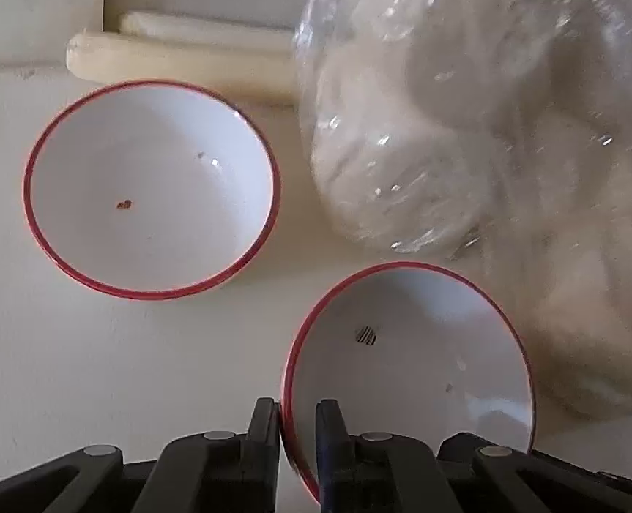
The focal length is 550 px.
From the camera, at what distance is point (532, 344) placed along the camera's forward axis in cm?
20.1

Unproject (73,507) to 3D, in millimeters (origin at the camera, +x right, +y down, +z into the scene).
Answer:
(-36, 37, 70)

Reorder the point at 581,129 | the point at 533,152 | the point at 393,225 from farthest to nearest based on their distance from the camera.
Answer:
the point at 393,225
the point at 533,152
the point at 581,129

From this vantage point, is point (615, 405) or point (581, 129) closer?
point (581, 129)

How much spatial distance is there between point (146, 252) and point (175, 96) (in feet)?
0.202

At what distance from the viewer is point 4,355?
175mm

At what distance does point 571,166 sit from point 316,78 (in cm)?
9.2

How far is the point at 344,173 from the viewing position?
0.190 metres

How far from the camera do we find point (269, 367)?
0.202 metres

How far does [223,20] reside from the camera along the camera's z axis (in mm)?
237

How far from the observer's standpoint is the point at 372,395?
17.7 cm

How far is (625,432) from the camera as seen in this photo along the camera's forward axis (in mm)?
229

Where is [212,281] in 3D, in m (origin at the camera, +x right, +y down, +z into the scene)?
(-0.033, 0.008, 0.171)

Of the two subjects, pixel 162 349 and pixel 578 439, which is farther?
pixel 578 439

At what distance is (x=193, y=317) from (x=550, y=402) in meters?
0.159

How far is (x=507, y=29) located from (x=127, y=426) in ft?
0.575

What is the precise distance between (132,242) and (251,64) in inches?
3.71

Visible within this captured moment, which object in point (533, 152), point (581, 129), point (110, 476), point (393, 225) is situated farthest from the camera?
point (393, 225)

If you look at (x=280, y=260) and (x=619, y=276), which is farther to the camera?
(x=280, y=260)

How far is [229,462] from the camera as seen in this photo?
0.103m

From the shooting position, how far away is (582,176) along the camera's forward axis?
163 mm

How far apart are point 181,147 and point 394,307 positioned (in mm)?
106

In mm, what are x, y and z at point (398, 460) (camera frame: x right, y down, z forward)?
(15, 37, 94)
